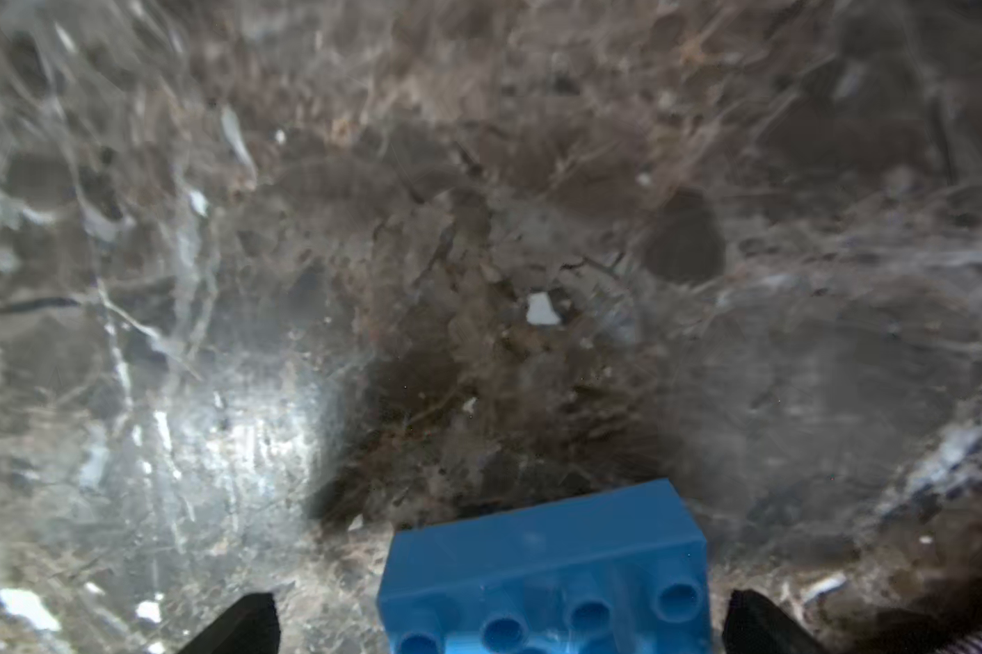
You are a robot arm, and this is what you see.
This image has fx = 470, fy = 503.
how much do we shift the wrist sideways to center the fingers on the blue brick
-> right: 0.9 centimeters
